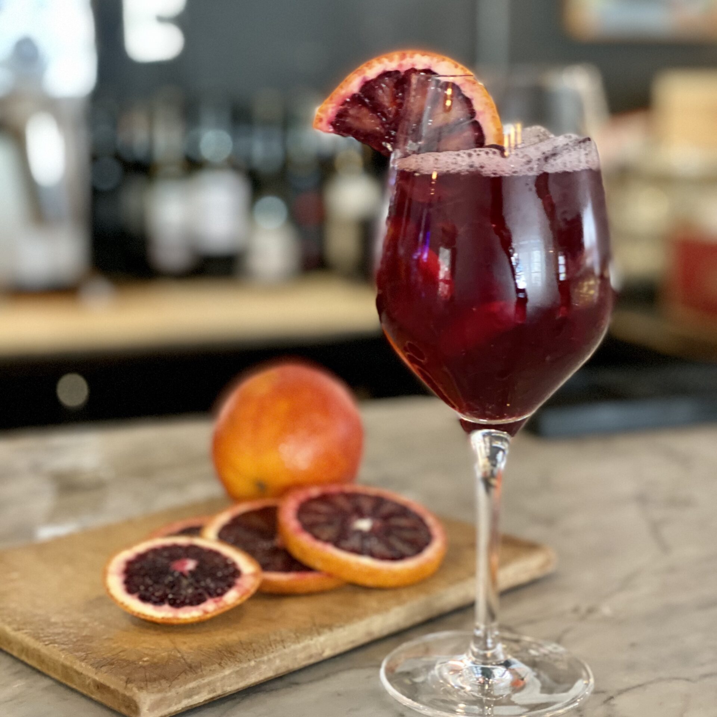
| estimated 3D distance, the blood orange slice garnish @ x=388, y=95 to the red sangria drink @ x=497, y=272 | 0.089m |
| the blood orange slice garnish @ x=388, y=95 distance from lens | 0.634m |
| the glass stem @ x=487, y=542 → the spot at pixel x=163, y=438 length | 0.372m |
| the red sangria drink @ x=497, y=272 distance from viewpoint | 0.601m |
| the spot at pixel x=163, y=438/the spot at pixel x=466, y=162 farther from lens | the spot at pixel x=163, y=438 |
